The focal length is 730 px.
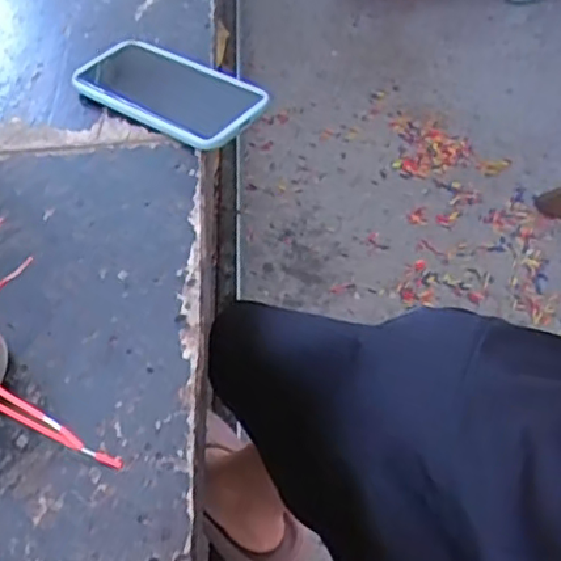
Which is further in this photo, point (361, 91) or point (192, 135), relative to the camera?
point (361, 91)

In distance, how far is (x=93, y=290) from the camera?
48.1 cm

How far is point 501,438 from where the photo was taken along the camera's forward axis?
1.249 feet

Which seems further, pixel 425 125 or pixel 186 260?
pixel 425 125

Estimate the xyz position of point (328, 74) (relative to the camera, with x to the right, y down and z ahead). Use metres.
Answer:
(0.100, -0.431, 1.528)

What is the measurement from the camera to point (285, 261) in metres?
1.222

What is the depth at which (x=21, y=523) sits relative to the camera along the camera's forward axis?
1.243ft

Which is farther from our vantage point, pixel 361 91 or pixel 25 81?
pixel 361 91

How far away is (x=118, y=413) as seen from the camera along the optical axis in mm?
419

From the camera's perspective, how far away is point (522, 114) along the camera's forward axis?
142.8 centimetres

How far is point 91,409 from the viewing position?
1.388ft

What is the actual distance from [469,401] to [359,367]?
69 millimetres

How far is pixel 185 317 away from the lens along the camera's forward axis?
46.2 centimetres

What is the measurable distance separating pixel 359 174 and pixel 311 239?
0.175 m

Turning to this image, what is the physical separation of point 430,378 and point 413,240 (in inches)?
33.88

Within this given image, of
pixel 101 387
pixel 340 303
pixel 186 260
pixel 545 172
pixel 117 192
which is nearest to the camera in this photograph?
pixel 101 387

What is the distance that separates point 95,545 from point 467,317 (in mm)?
232

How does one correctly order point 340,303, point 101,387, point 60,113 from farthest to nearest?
point 340,303
point 60,113
point 101,387

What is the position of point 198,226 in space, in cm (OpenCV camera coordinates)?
(-5.7, -3.8, 51.2)

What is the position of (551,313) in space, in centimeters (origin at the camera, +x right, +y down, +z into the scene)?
(40.8, 5.0, 112.5)

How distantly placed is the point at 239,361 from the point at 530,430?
0.687 ft

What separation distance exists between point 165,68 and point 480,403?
1.364ft

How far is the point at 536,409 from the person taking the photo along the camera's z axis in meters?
0.378
